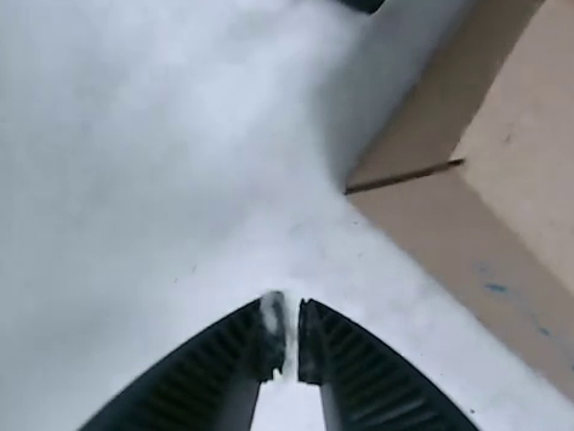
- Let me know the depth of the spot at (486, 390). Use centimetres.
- 19.9 centimetres
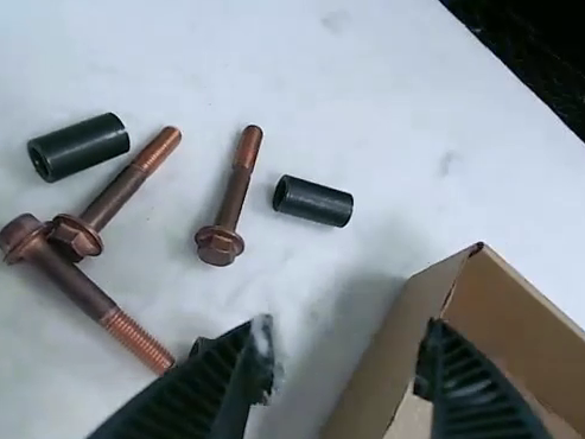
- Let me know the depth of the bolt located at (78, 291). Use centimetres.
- 19.3 centimetres
